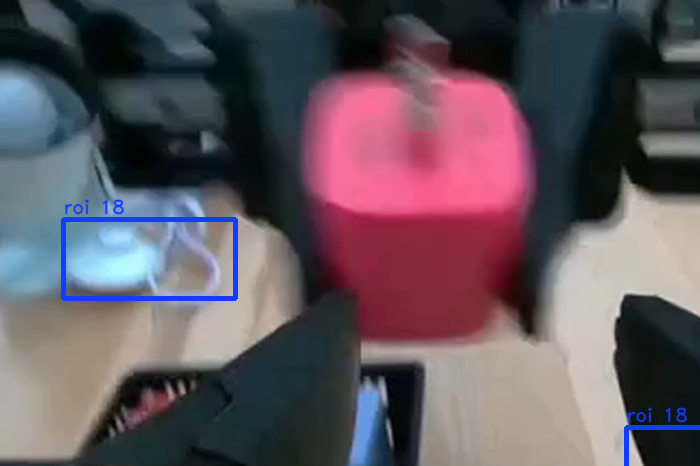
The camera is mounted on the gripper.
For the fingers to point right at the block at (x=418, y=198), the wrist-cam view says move up.
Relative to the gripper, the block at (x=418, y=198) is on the left.
